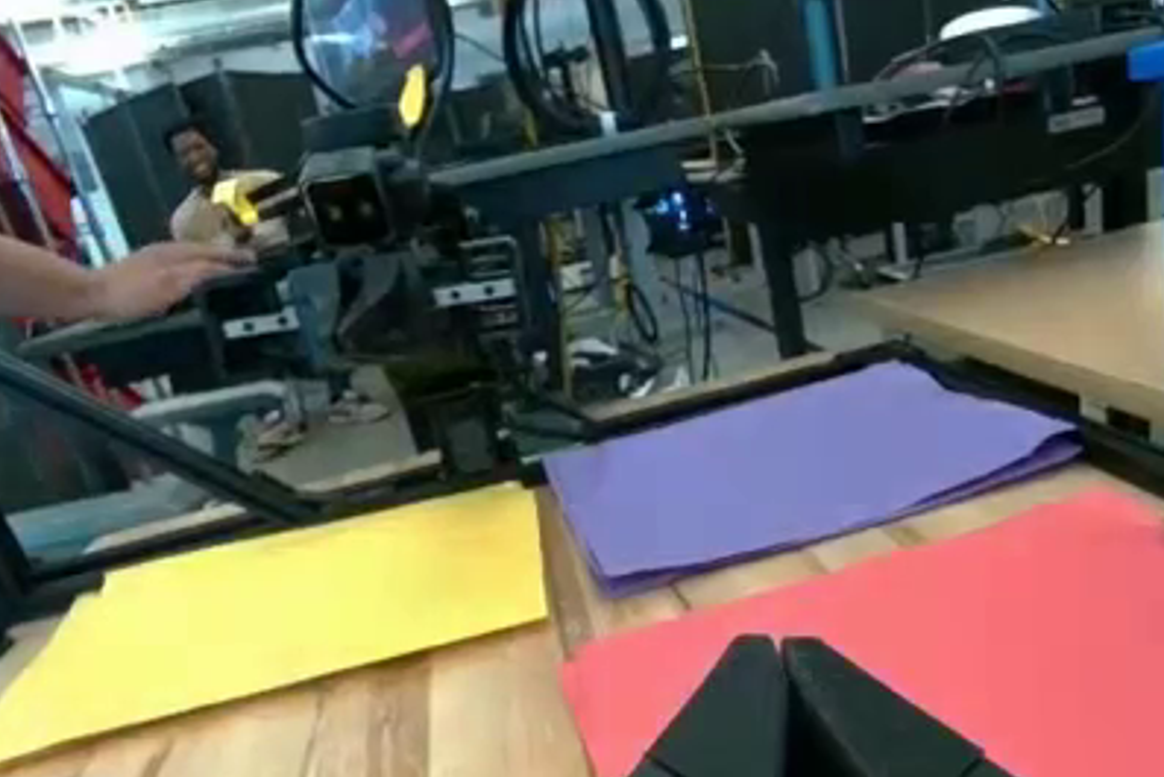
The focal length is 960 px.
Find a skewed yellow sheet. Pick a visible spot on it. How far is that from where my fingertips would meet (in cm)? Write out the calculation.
Where the fingertips would meet: pixel (795, 684), depth ≈ 10.9 cm
Skewed yellow sheet: pixel (218, 623), depth ≈ 60.8 cm
Forward = object depth − fingertip depth = 60.8 − 10.9 = 49.9 cm
Right of the fingertips ≈ -32.0 cm
Down from the fingertips ≈ 4.6 cm
Distance = √(forward² + right² + down²) = √(49.9² + (-32.0)² + 4.6²) = 59.5 cm
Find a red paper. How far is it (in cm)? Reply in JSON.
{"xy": [1150, 681], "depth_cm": 38.0}
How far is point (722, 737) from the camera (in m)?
0.078
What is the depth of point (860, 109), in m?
1.086
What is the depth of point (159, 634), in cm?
60.6
